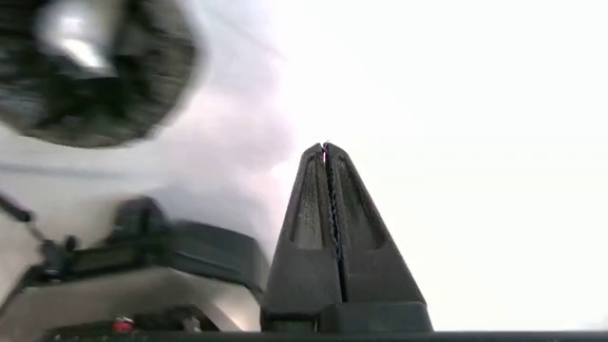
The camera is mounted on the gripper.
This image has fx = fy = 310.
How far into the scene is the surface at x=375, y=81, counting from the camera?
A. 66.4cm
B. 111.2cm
A.

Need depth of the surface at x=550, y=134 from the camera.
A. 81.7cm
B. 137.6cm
A.

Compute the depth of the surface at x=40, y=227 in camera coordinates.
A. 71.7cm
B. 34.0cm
A.

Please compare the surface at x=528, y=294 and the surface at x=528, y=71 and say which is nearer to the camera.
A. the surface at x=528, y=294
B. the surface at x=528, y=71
B.

